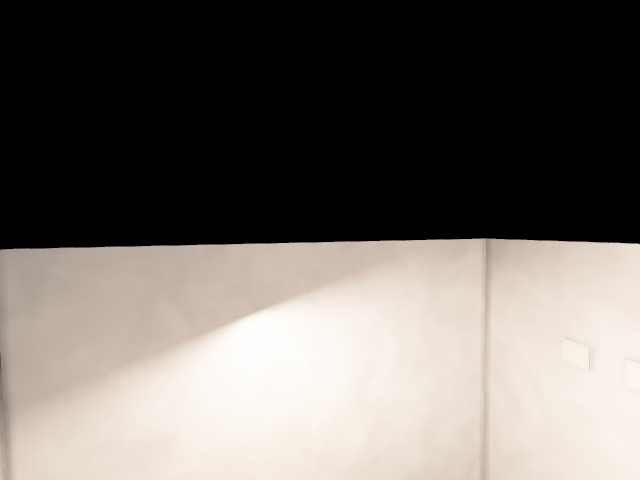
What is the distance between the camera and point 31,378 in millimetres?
1406

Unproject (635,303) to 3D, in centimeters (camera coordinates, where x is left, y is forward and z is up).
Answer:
(-144.7, 128.3, -29.1)

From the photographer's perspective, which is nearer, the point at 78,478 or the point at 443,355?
the point at 78,478

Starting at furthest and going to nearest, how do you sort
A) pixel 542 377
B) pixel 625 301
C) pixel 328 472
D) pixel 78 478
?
pixel 328 472 > pixel 542 377 > pixel 78 478 > pixel 625 301

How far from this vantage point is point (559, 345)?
5.253 ft

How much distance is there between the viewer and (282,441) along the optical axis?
174.0 centimetres

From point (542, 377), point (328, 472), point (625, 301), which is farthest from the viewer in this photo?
point (328, 472)

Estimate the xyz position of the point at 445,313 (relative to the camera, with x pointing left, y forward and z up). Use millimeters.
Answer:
(-902, 2011, -528)

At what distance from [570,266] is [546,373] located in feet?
2.19

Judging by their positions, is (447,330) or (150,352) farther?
(447,330)

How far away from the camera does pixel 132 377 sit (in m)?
1.52

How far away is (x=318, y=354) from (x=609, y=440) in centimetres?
152.0

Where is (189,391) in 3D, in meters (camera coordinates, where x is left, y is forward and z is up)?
(0.744, 1.595, -0.864)

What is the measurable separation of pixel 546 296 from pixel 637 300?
40.7 centimetres

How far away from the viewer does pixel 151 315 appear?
5.031 ft

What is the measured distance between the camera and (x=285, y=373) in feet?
5.68

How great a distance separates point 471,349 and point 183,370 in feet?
6.44

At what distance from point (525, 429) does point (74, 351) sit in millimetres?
2705

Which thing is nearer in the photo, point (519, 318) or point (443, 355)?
point (519, 318)

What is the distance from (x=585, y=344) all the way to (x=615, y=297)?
302 mm

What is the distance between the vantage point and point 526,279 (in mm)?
1783

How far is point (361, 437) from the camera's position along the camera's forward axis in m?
1.88

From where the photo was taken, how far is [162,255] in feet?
5.04
